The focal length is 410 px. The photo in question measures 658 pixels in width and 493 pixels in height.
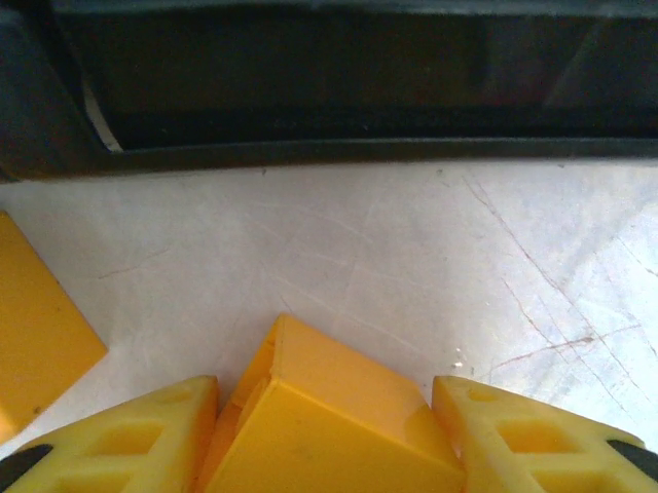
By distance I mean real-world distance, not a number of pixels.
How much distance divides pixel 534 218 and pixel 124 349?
10.2 cm

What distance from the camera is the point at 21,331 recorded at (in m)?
0.073

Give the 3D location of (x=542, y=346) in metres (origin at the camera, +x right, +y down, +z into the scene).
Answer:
(0.056, 0.025, 0.102)

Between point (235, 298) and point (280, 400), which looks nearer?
point (280, 400)

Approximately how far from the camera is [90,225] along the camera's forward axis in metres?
0.088

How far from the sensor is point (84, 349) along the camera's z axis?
0.085m

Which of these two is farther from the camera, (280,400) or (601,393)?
(601,393)

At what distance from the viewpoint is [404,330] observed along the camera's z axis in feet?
0.321

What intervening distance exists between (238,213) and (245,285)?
1.7 cm

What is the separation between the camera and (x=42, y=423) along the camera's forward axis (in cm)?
9.4

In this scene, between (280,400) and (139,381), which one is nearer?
(280,400)

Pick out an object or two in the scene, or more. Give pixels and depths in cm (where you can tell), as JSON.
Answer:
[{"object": "black bin wall", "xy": [329, 134]}, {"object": "yellow brick", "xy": [329, 410], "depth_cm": 6.6}]

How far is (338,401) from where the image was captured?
6.9cm

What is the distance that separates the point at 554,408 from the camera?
73 millimetres

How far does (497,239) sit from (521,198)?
0.44 inches

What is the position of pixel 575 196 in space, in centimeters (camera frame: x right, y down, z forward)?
(6.1, -1.2, 9.7)

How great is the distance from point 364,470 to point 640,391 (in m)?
0.086

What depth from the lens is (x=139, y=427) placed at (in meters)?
0.070
